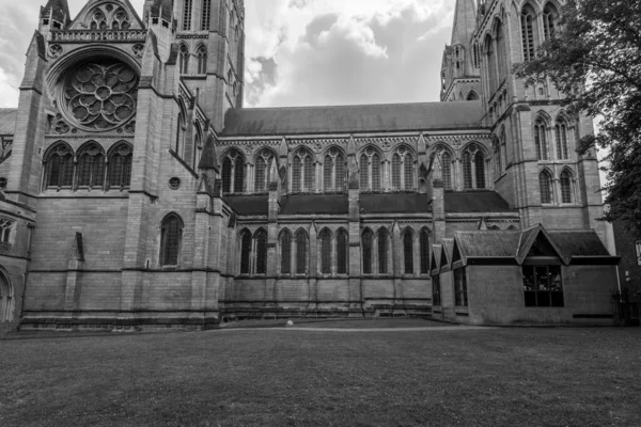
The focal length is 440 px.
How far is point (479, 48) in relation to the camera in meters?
48.7

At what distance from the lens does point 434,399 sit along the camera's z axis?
26.1ft

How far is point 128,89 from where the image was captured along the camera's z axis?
31.1m

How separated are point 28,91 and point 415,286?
30891 millimetres

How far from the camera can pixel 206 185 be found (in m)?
28.4

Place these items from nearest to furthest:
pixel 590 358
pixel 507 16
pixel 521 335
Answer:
pixel 590 358, pixel 521 335, pixel 507 16

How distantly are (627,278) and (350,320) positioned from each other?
2417cm

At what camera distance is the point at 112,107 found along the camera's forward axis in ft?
101

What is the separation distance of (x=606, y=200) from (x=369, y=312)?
19.7m

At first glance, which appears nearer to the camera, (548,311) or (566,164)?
(548,311)

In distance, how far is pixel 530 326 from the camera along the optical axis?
2230 centimetres

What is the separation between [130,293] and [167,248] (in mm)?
3511

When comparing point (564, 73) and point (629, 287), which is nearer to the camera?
point (564, 73)

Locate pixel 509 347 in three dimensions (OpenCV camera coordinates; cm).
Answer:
(588, 418, 1385)

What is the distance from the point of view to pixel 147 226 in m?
27.9

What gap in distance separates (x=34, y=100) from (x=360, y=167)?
26711mm

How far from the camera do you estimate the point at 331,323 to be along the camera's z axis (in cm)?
2706

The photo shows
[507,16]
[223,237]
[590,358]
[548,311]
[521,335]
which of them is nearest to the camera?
[590,358]

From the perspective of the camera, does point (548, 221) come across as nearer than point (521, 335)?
No

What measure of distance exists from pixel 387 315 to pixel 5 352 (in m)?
25.6

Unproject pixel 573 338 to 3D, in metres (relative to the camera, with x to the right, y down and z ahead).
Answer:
(9.23, 4.58, 16.22)

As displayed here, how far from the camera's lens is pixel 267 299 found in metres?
35.3

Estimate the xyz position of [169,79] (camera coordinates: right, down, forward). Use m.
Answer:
(-10.31, -9.15, 30.30)
